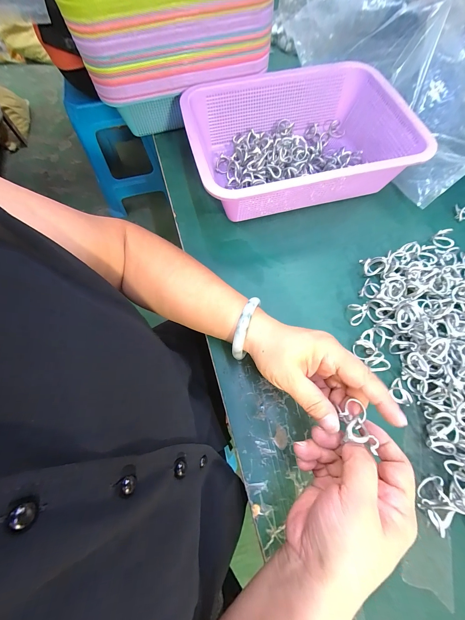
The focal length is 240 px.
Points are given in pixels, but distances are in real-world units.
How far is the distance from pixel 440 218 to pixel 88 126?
3.836ft

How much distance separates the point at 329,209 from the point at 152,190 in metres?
1.048

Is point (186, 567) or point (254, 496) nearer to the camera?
point (186, 567)

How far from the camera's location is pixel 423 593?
21.4 cm

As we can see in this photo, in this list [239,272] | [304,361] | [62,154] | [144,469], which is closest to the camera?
[144,469]

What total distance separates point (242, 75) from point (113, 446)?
50.2 cm

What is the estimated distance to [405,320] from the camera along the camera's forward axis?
0.287 m

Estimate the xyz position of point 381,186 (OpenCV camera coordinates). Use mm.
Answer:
(224, -185, 365)

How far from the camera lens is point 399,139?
34.7 cm

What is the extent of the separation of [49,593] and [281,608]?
14.0 cm

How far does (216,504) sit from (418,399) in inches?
9.59

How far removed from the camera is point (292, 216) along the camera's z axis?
1.211 feet

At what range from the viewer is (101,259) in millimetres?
241

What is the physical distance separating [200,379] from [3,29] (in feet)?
8.259

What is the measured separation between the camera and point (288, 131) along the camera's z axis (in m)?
0.400

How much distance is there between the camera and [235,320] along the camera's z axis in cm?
23.8

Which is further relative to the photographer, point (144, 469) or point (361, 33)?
point (361, 33)

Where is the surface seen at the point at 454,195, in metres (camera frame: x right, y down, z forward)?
(0.343, -0.177, 0.375)

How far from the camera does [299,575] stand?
0.160 meters

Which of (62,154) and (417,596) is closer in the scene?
(417,596)

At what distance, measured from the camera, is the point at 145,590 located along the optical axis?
0.438 feet

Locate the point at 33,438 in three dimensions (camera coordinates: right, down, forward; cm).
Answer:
(-10.2, 6.6, 12.5)

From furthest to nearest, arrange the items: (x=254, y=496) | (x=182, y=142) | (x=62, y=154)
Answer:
1. (x=62, y=154)
2. (x=182, y=142)
3. (x=254, y=496)
